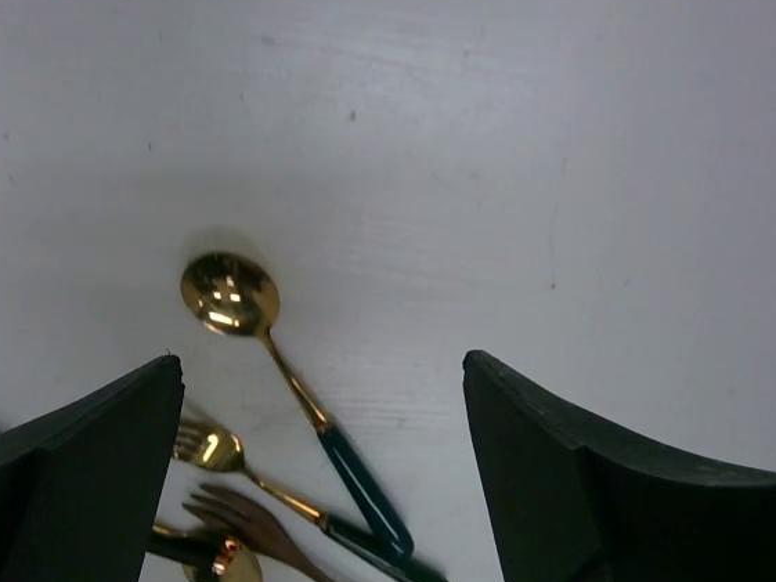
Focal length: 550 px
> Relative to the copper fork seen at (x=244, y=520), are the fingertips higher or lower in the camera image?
Higher.
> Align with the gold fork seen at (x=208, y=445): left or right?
Left.
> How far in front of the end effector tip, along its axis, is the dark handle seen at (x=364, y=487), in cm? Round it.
2cm.
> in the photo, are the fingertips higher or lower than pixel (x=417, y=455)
Higher.
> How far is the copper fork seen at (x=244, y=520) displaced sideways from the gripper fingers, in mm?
44mm to the left.
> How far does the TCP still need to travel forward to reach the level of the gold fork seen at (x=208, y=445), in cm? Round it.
3cm.
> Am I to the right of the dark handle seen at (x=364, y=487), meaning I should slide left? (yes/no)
No.
